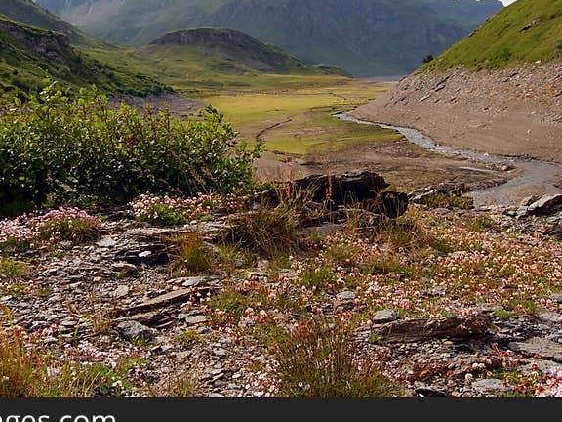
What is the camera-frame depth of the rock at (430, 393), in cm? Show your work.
Opposite edges: (413, 393), (446, 393)
True size across the view ≈ 36.9 cm
Size in pixels = 446 - 413 = 33 px
Focal length ≈ 480 px
Distance from the camera = focal length · true size / size in pixels = 480 · 36.9 / 33 = 536.7 cm
